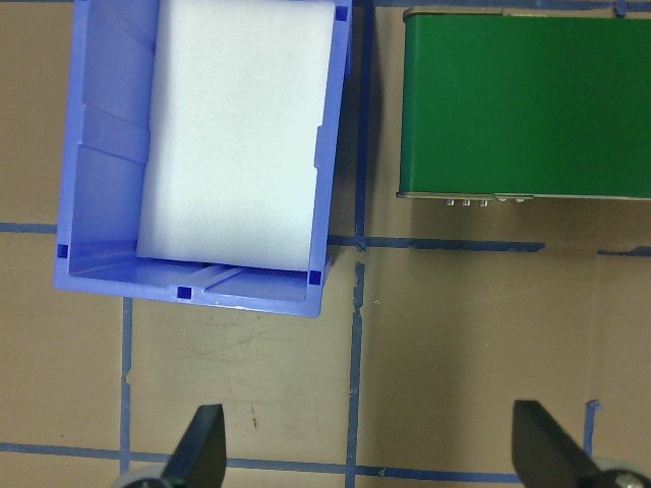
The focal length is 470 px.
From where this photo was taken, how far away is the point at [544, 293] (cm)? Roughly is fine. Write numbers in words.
Forty-seven centimetres.

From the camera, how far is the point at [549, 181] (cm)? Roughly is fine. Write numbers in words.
Thirty-nine centimetres.

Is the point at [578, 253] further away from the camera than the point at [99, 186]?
Yes.

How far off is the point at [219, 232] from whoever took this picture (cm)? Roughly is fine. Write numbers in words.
Forty-four centimetres.

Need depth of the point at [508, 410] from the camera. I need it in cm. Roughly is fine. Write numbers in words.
Forty-eight centimetres.

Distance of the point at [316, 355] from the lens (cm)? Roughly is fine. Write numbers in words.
Forty-eight centimetres.

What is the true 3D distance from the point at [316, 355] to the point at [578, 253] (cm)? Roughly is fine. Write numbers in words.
Twenty-eight centimetres.

